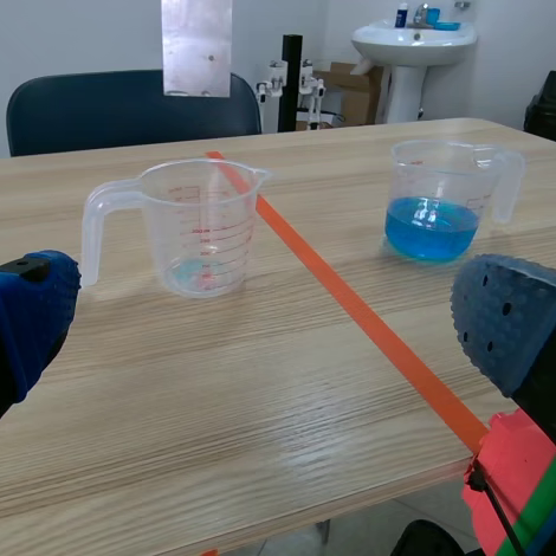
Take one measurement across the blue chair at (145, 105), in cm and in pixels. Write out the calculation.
True size ≈ 41.0 cm
Opposite edges: (6, 118), (256, 96)
Apparent size = sqrt((256 - 6)^2 + (118 - 96)^2) = 251 px
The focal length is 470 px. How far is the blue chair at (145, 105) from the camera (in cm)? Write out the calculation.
Distance from the camera = focal length * true size / apparent size = 470 * 41.0 / 251 = 76.8 cm
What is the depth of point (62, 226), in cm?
47.7
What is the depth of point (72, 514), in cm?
21.9
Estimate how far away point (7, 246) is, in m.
0.44
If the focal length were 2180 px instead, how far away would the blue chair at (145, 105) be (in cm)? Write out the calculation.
Distance from the camera = focal length * true size / apparent size = 2180 * 41.0 / 251 = 356.1 cm
